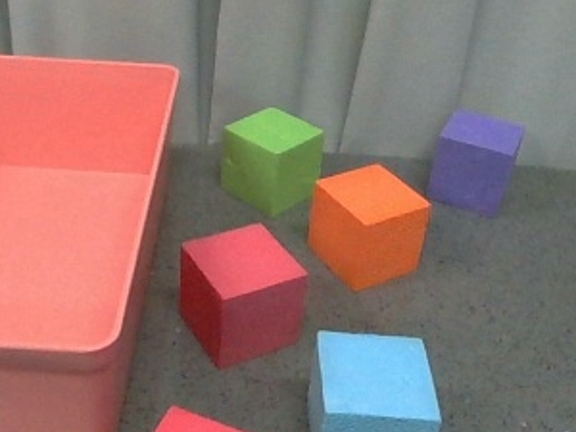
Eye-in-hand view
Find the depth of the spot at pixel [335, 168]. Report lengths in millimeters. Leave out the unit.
715
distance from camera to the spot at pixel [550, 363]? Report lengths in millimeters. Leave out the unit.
521
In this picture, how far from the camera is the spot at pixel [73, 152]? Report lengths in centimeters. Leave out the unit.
65.5
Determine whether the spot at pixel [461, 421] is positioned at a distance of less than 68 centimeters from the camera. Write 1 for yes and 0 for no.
1
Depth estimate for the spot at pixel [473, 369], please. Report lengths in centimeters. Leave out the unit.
50.7
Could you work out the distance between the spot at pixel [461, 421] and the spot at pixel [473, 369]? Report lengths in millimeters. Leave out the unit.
48
